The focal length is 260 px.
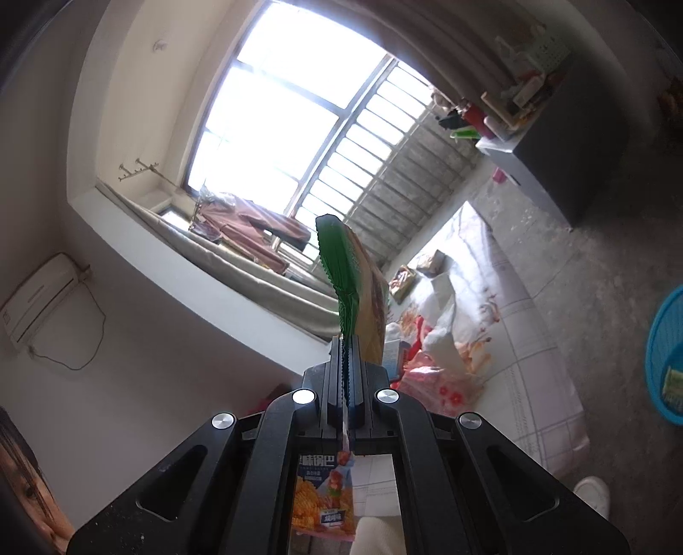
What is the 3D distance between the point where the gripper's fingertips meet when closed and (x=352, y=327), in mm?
15

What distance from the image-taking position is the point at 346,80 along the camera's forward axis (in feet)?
5.722

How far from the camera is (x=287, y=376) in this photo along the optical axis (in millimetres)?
1354

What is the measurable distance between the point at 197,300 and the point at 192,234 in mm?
590

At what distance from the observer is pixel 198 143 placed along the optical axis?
2244 mm

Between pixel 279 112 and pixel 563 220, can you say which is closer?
pixel 563 220

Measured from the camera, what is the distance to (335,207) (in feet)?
7.487

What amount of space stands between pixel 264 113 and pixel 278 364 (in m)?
2.125

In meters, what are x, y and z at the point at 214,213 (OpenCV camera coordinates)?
(-1.112, -0.548, 1.912)

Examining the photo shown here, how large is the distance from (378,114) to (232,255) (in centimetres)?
152.9

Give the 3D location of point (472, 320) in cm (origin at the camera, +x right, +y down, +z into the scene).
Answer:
(18.8, 6.2, 36.7)

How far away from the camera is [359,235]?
7.888ft

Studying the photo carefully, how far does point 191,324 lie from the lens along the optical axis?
1.235 metres

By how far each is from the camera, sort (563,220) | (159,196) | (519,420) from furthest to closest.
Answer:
(159,196) → (563,220) → (519,420)

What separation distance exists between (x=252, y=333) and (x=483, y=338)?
50.11 inches

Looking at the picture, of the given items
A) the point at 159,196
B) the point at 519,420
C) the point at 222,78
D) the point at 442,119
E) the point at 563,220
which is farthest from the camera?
the point at 159,196

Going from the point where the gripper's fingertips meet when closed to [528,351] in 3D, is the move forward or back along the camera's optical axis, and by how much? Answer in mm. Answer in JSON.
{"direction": "forward", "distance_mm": 121}

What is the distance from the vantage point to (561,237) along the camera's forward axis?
29.26 inches

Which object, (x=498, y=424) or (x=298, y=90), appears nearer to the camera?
(x=498, y=424)

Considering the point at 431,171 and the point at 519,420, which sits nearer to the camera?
the point at 519,420

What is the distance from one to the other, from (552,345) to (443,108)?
1598mm

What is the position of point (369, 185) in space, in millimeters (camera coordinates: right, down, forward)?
(164, -802, 2121)

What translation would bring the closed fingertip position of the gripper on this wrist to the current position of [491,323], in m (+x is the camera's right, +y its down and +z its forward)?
(0.197, 0.024, 0.195)

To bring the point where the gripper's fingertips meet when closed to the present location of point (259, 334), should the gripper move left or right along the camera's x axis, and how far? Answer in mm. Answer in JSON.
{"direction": "left", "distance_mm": 503}

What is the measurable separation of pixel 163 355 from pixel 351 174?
1982mm

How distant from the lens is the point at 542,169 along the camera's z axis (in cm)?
62.8

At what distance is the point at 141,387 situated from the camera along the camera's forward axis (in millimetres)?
1204
